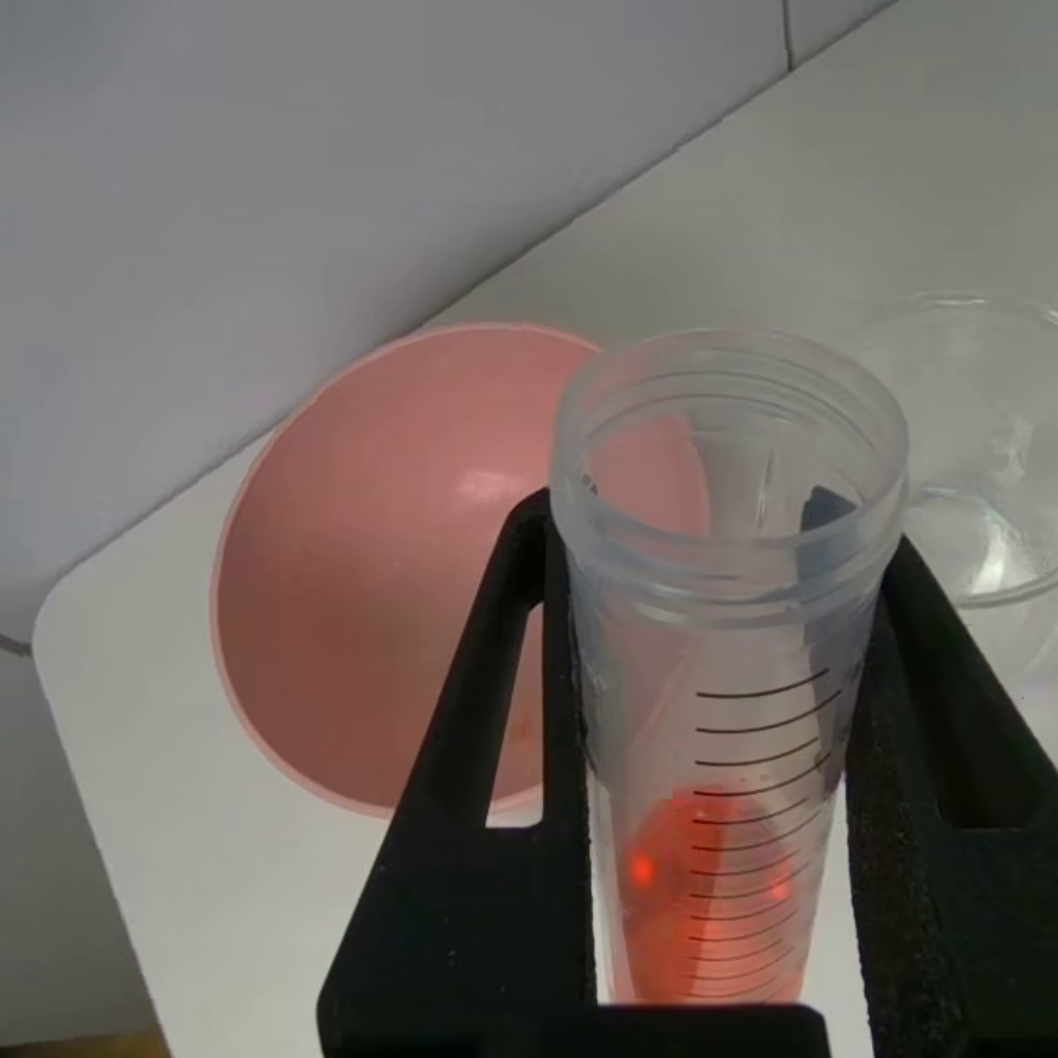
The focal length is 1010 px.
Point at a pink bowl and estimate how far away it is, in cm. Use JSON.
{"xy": [390, 478], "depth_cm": 34.1}
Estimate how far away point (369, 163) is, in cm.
33.9
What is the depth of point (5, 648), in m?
0.43
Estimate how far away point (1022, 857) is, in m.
0.07
